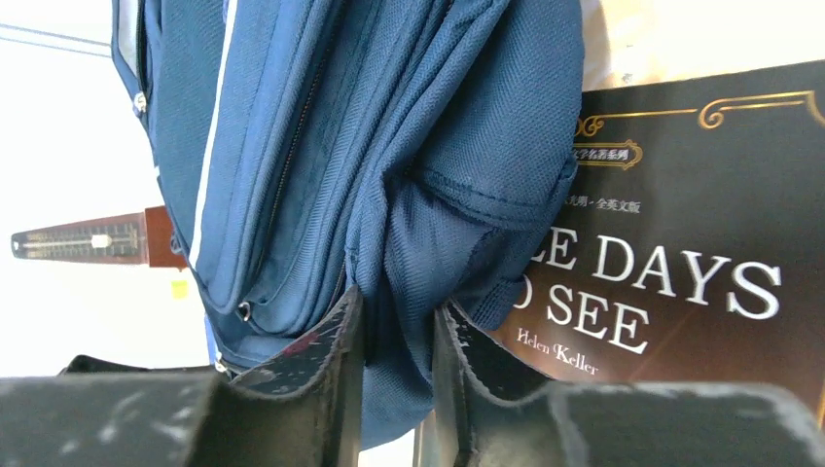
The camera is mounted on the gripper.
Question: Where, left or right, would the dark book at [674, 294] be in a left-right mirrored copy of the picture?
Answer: left

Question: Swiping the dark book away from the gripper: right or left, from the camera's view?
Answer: right

